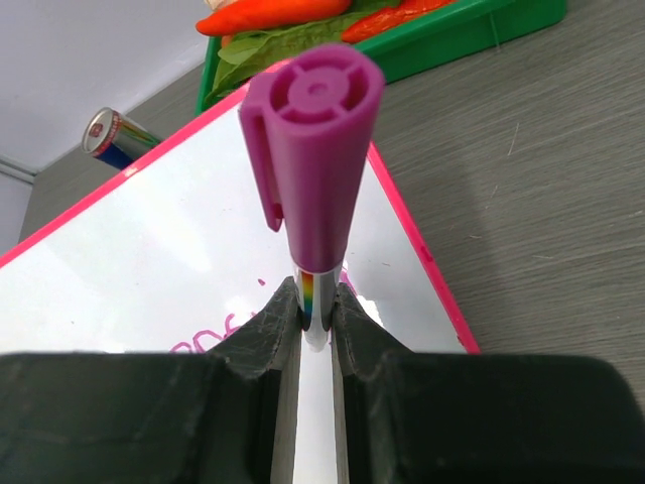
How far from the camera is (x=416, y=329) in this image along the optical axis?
0.619 ft

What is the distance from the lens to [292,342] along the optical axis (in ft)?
0.31

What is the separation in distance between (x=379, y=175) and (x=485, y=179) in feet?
0.51

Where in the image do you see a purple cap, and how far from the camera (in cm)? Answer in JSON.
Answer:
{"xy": [312, 151], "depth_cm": 4.0}

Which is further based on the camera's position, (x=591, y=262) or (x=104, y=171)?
(x=104, y=171)

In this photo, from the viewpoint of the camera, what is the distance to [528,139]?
0.29m

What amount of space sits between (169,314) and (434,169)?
229 millimetres

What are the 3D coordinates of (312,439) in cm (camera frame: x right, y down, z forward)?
(-0.6, 10.7, 21.4)

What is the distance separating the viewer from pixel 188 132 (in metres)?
0.20

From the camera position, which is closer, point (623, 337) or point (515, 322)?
point (623, 337)

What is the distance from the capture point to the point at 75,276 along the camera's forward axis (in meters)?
0.24

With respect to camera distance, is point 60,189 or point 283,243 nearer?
point 283,243

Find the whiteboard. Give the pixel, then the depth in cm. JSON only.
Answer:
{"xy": [161, 272], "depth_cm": 21.9}

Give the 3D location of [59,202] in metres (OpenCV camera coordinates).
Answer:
(-0.473, -0.070, 0.700)

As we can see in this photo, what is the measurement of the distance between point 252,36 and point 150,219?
273 millimetres

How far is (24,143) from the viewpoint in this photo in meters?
0.78

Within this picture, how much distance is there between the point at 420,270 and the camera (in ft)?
0.61

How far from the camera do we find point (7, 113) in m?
0.70
